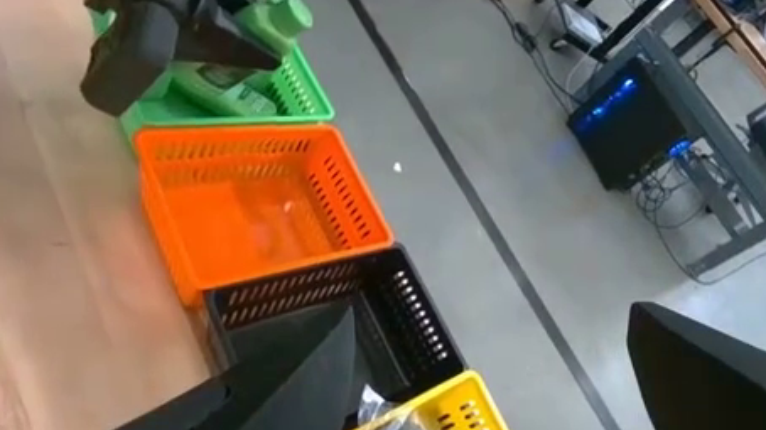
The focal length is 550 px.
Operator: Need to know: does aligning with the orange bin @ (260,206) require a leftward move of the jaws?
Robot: Yes
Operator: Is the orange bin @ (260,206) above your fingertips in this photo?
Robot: Yes
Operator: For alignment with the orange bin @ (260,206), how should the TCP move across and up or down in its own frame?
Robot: 158mm to the left / 77mm down
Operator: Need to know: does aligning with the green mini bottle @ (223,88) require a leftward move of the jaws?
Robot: Yes
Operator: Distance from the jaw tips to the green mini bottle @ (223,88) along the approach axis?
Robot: Around 343mm
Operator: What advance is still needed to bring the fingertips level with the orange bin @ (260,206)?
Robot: Around 305mm
